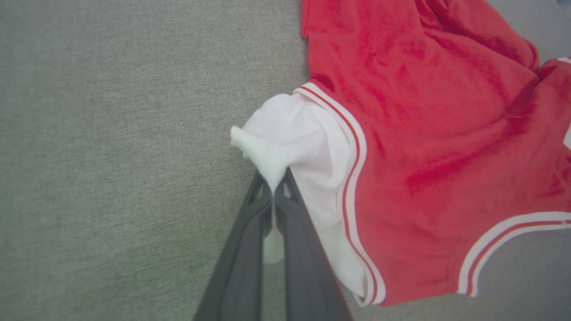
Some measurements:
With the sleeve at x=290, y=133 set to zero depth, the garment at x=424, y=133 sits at 41 mm.
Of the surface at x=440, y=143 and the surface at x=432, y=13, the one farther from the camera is the surface at x=432, y=13.
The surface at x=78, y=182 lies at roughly 137 mm from the camera.
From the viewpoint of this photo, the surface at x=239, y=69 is 181 mm away.
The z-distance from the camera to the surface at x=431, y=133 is 181 mm.
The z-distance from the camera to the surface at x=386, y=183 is 161 mm.
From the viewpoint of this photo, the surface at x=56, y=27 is 175 mm away.
